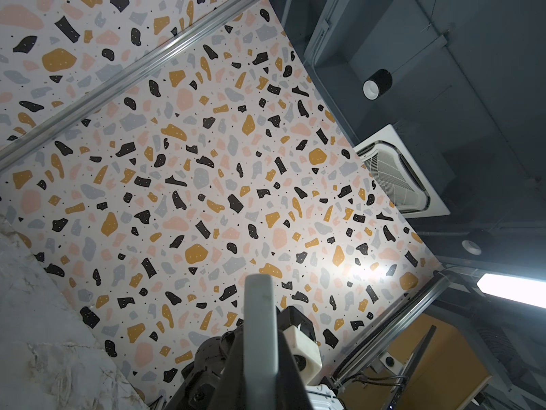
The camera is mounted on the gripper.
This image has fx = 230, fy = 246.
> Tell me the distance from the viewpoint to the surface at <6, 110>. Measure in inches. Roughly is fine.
20 inches
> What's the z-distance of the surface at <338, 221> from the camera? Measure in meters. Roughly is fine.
0.80 meters
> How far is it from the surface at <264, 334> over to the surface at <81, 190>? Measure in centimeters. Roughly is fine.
78 centimeters
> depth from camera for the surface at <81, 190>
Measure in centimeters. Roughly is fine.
62 centimeters
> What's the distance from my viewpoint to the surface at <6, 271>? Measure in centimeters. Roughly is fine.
43 centimeters
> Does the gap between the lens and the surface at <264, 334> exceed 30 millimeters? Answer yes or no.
yes
